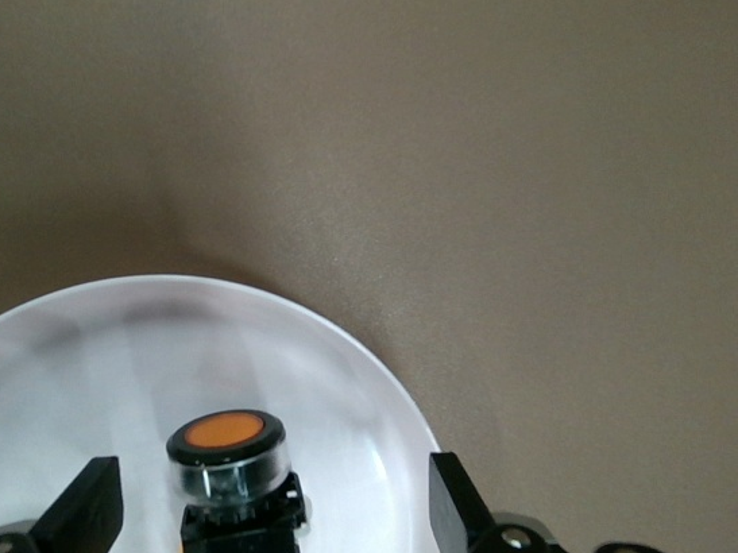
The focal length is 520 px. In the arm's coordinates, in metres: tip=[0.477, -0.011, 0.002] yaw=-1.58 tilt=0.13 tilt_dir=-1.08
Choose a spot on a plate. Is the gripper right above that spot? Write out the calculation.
Plate: at (92, 370)
Where the gripper would land: (275, 464)
Gap right in the picture ≈ -0.054 m
Gap up in the picture ≈ 0.033 m
Picture right, in the arm's axes = (cos(yaw), sin(yaw)) = (cos(-1.58), sin(-1.58)) = (-0.009, -1.000)
Picture up, in the arm's axes = (-sin(yaw), cos(yaw)) = (1.000, -0.009)
Move = gap right × picture right + gap up × picture up = -0.054 × (-0.009, -1.000) + 0.033 × (1.000, -0.009) = (0.033, 0.054) m
Target = tip + move = (0.477, -0.011) + (0.033, 0.054) = (0.510, 0.043) m
Length of the move = √(0.033² + 0.054²) = 0.063 m
Lined up (within 0.02 m)? 0.063 ≥ 0.02, so no
